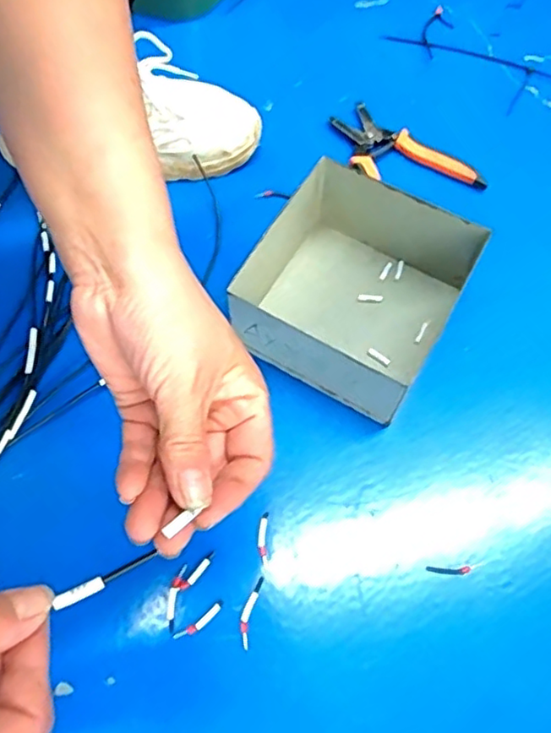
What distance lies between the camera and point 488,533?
47.3cm

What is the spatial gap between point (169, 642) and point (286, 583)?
0.308 ft

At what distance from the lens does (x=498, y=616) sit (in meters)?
0.454

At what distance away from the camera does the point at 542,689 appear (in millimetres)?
435

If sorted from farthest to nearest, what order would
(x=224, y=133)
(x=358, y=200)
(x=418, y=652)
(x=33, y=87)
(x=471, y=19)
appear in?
(x=471, y=19) > (x=224, y=133) > (x=358, y=200) > (x=418, y=652) > (x=33, y=87)

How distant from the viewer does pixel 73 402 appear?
504 mm

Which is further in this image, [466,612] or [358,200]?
[358,200]

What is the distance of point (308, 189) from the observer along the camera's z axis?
20.33 inches

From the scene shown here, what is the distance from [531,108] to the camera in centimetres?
64.3

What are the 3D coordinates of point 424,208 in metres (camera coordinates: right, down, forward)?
(0.121, -0.129, 0.497)

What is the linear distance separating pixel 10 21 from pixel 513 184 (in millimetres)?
485

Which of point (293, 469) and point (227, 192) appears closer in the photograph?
point (293, 469)

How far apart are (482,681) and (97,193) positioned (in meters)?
0.410

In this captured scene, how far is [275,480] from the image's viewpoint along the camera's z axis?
489 millimetres

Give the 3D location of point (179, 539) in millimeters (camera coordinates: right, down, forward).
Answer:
(-43, 77, 275)

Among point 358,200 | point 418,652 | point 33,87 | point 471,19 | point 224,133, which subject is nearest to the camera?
point 33,87

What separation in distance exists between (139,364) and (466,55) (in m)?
0.572

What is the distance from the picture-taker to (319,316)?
55.9 centimetres

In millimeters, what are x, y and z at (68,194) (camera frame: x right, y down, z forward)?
(-96, -80, 282)

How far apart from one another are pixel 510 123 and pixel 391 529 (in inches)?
17.53

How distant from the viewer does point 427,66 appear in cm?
65.7

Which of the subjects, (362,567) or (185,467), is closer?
(185,467)

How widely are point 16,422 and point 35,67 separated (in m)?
0.305
